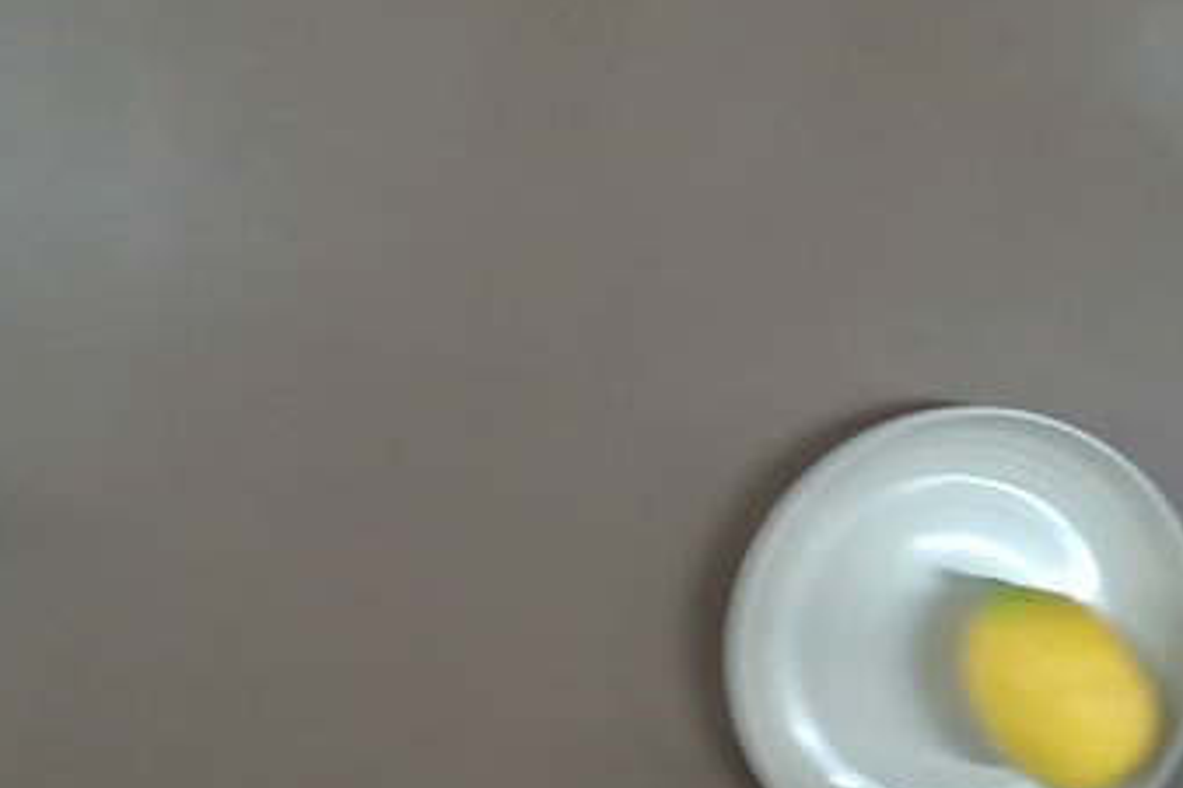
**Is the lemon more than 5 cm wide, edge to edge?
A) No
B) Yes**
B) Yes

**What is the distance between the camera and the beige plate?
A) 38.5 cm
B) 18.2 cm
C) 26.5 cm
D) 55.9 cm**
D) 55.9 cm

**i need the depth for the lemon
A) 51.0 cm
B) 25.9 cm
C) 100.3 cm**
A) 51.0 cm

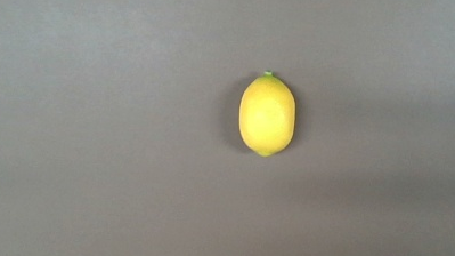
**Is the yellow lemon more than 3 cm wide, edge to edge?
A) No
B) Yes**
B) Yes

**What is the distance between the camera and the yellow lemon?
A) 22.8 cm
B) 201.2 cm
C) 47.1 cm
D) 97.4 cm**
C) 47.1 cm

